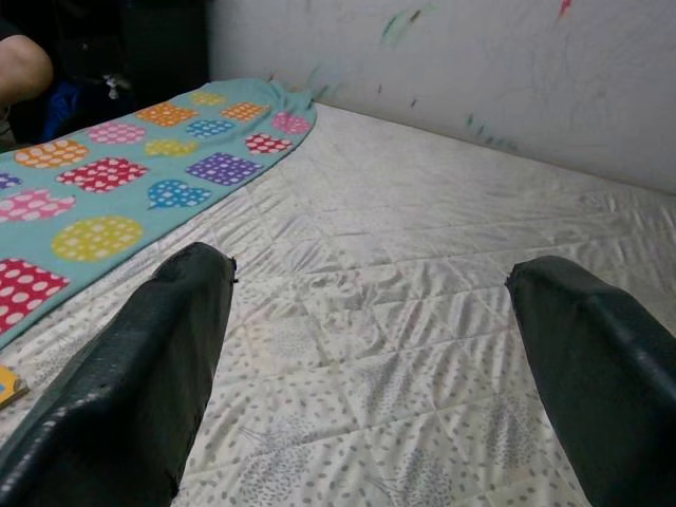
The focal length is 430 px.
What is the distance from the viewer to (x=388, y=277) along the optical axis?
706 mm

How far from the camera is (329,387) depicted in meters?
0.522

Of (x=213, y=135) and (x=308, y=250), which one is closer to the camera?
(x=308, y=250)

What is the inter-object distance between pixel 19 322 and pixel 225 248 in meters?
0.294

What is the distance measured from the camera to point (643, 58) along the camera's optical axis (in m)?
1.036

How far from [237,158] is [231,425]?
0.667m

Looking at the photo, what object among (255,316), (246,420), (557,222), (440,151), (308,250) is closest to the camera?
(246,420)

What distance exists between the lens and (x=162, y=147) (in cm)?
99.3

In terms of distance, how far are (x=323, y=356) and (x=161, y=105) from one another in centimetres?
95.1

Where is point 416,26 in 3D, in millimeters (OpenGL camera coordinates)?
(222, 632, -1215)

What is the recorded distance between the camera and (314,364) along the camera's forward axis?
0.548 metres

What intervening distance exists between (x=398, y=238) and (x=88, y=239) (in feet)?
1.742

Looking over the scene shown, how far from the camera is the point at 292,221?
811 mm

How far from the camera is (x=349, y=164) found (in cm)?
104.0

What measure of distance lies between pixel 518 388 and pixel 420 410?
142mm

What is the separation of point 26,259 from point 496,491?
0.707 metres

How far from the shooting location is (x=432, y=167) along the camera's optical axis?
1.078 meters

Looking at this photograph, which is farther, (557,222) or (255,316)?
(557,222)

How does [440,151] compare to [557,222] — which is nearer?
[557,222]

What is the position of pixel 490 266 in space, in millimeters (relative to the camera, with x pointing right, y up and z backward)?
(271, -29, -766)

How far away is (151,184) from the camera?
862 mm

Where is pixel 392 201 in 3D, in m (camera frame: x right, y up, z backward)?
(0.115, 0.104, -0.918)

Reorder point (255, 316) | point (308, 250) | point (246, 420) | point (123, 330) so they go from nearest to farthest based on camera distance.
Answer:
point (123, 330) < point (246, 420) < point (255, 316) < point (308, 250)
